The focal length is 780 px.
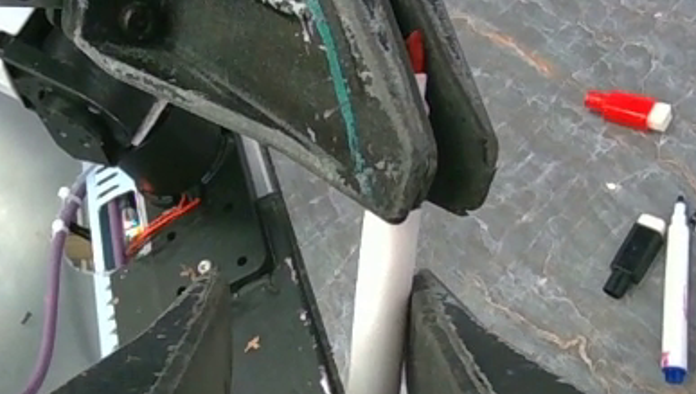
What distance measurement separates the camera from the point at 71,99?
37.0cm

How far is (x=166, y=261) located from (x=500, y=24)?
9.46 inches

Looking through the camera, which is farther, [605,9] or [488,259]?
[605,9]

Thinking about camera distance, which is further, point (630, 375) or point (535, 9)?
point (535, 9)

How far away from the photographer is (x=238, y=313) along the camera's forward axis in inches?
16.74

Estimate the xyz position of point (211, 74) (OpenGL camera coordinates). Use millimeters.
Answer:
(-26, 23, -146)

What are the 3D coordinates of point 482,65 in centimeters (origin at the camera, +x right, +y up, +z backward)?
(7.7, 7.5, -44.6)

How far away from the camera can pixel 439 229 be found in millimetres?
405

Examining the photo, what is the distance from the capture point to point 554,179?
393 millimetres

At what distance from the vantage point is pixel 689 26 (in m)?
0.41

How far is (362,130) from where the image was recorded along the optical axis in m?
0.12

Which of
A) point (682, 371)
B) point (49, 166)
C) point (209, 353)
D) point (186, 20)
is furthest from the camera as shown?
point (49, 166)

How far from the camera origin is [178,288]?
1.451 feet

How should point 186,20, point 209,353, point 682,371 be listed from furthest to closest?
point 682,371
point 186,20
point 209,353

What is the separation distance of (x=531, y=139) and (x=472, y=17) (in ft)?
0.33

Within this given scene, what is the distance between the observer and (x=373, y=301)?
0.13 metres

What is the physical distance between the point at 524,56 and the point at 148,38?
319 millimetres

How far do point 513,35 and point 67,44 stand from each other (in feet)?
0.80

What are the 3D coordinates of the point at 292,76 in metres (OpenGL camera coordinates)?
(-0.009, 0.020, -0.130)

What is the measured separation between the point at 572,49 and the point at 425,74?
0.33 metres

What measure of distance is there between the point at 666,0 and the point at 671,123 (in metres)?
0.08

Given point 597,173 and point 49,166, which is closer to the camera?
point 597,173

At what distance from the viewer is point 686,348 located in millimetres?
323
